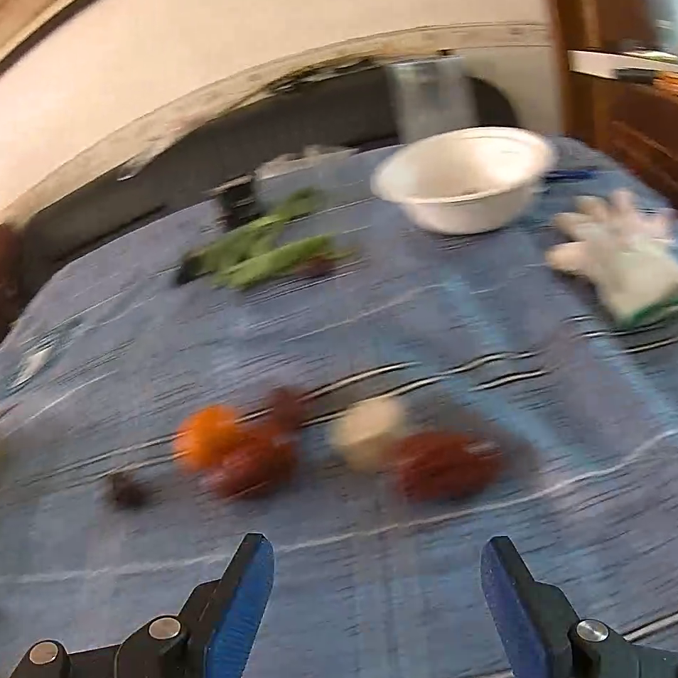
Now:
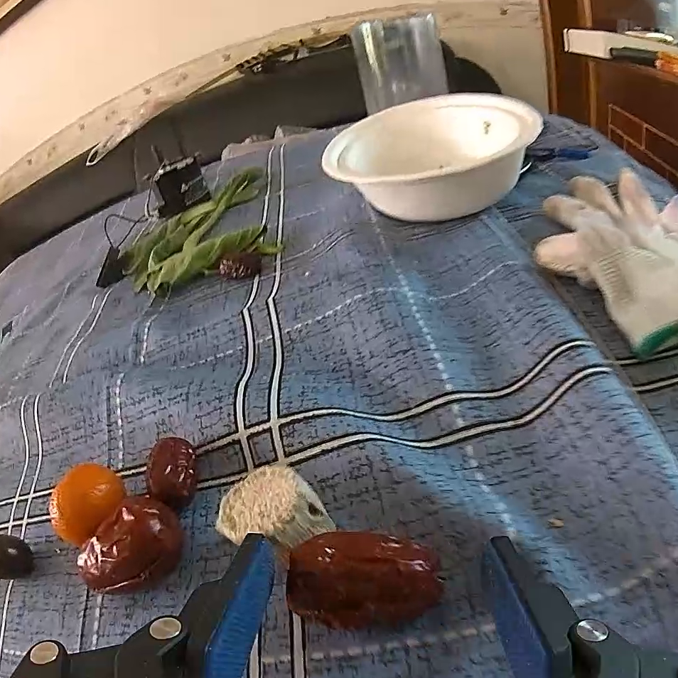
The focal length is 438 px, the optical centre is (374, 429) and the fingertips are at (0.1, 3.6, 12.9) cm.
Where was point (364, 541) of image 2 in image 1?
[444, 438]
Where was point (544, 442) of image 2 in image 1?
[560, 384]
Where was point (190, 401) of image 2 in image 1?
[293, 364]
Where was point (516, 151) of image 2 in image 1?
[533, 179]
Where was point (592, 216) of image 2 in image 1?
[590, 227]
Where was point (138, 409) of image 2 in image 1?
[245, 372]
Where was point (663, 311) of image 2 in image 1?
[644, 296]
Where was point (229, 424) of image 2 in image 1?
[329, 378]
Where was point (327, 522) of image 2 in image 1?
[415, 429]
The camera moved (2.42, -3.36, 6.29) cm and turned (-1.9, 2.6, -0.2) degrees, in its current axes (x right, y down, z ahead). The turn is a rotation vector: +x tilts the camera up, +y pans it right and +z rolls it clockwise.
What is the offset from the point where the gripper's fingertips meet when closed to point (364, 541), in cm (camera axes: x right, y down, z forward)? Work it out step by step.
Match in image 1: (444, 438)
Lens distortion: small
Without the rotation = (444, 438) rotated by (1.9, -2.6, 0.2) degrees = (424, 424)
Parallax in y = 424 - 541 = -117 px
Pixels from centre = 424 - 429 = -5 px
Depth = (focal length × move down - pixels from centre × move ahead) / parallax = (438 × (-3.36) - (-5) × 6.29) / (-117) = (-1471.68 - (-31.45)) / (-117) = -1440.23 / (-117) = 12.3 cm
Right of the camera = (x - centre x) × depth / focal length = (364 - 374) × 12.3 / 438 = -0.3 cm
Down from the camera = (y - centre y) × depth / focal length = (541 - 429) × 12.3 / 438 = 3.1 cm
From the fingertips = (right, down, depth) - fingertips = (-0.3, 3.1, 12.3) - (0.1, 3.6, 12.9) = (-0.4, -0.5, -0.6) cm
Between the fingers? yes
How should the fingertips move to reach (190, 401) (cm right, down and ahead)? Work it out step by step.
Match in image 1: (293, 364)
Lens distortion: too large to triangulate
Depth ≈ 18.1 cm
Right of the camera ≈ -8.1 cm
Down from the camera ≈ -1.2 cm
From the fingertips = (right, down, depth) - fingertips = (-8.1, -1.2, 18.1) - (0.1, 3.6, 12.9) = (-8.2, -4.8, 5.2) cm
Between the fingers? no
